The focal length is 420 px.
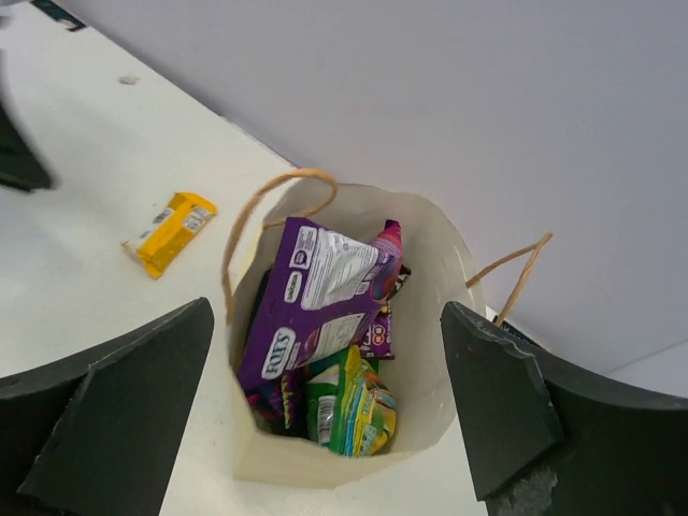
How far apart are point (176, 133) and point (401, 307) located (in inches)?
19.21

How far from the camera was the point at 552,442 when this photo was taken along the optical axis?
0.073 m

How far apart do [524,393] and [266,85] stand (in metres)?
0.635

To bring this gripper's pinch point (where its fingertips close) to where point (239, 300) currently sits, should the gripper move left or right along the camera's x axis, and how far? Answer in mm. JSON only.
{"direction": "left", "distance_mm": 65}

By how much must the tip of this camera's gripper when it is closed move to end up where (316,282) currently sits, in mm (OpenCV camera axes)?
(-13, -4, 152)

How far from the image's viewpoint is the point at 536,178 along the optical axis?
479mm

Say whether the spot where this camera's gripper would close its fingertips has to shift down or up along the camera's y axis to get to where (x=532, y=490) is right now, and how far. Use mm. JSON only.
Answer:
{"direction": "down", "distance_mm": 27}

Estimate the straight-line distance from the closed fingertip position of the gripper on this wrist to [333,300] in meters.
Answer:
0.176

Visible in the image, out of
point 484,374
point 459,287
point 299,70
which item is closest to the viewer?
point 484,374

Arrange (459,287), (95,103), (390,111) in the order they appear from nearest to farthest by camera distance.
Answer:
(459,287) < (390,111) < (95,103)

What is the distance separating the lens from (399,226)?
37.8 cm

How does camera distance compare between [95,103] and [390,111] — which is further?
[95,103]

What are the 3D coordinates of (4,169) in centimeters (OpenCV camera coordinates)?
(-30.1, -8.4, 36.9)

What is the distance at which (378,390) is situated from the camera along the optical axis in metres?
0.384

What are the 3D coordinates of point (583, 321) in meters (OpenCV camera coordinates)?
(0.327, 0.079, 0.572)

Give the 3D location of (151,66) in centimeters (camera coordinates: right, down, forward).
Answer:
(-34.9, -35.7, 75.1)

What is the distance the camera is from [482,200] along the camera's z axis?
539 mm

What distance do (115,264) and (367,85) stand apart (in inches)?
15.50

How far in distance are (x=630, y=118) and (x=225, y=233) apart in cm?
49.5

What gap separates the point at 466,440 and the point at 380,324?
0.990ft

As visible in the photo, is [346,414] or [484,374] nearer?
[484,374]

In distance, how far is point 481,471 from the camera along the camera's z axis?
110 mm

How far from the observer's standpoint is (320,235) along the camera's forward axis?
0.296 meters

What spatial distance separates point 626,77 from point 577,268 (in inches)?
9.16

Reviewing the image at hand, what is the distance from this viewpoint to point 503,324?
636 millimetres

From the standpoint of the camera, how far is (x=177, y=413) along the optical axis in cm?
12.0

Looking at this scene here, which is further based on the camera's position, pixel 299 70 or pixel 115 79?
pixel 115 79
